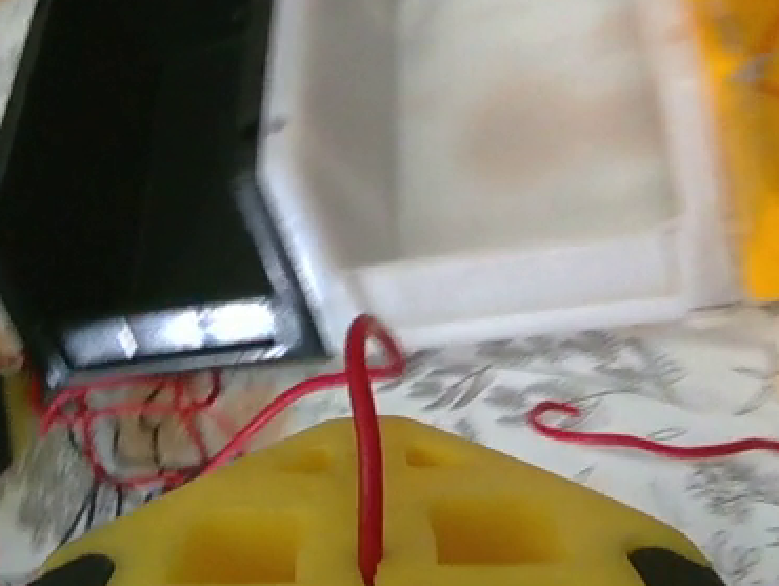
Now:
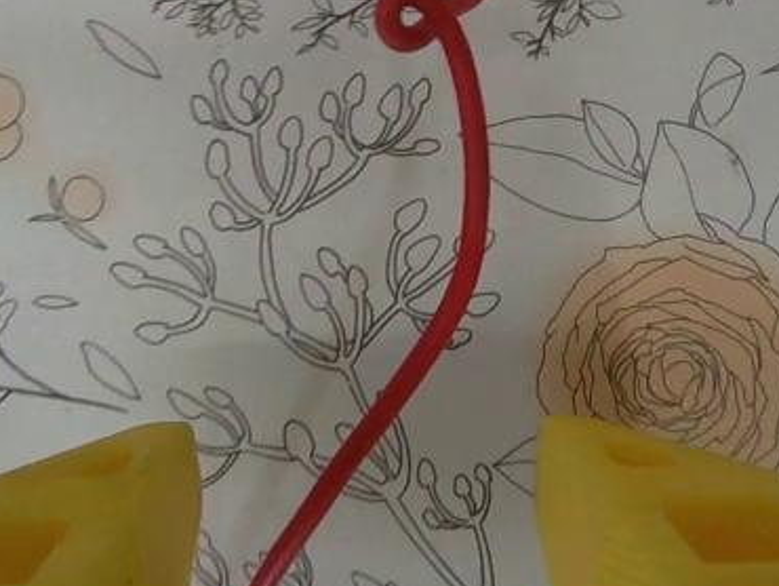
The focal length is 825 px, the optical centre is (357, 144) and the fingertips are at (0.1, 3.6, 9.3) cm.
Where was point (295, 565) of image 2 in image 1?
out of view
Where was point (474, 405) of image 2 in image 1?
out of view
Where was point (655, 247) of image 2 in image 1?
out of view
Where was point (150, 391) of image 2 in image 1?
out of view
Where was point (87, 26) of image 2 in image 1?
[650, 484]
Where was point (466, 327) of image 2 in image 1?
out of view
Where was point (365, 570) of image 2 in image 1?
out of view
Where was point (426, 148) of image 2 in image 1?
out of view
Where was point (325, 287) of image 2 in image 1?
out of view
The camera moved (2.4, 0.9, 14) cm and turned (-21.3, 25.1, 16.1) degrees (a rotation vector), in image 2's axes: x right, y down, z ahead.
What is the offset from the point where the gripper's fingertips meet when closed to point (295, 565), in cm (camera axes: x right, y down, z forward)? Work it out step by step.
In image 1: out of view, so can't triangulate
Estimated depth ~ 11.6 cm
Right of the camera = (x - centre x) * depth / focal length = (295 - 357) * 11.6 / 825 = -0.9 cm
Down from the camera = (y - centre y) * depth / focal length = (565 - 144) * 11.6 / 825 = 5.9 cm
Offset = (right, down, depth) - fingertips = (-0.9, 5.9, 11.6) - (0.1, 3.6, 9.3) = (-1.0, 2.3, 2.3) cm
Between the fingers? no
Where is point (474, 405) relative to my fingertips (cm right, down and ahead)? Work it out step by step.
In image 1: out of view, so can't triangulate
Estimated depth ~ 11.5 cm
Right of the camera = (x - centre x) * depth / focal length = (474 - 357) * 11.5 / 825 = 1.6 cm
Down from the camera = (y - centre y) * depth / focal length = (405 - 144) * 11.5 / 825 = 3.6 cm
Offset = (right, down, depth) - fingertips = (1.6, 3.6, 11.5) - (0.1, 3.6, 9.3) = (1.5, 0.0, 2.2) cm
Between the fingers? no
